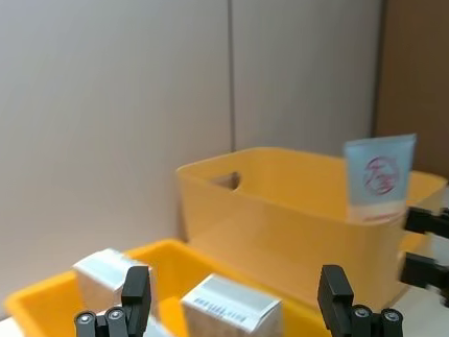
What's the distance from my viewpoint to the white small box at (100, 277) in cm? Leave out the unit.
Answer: 32
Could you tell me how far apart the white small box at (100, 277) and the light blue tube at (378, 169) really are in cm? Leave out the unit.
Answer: 28
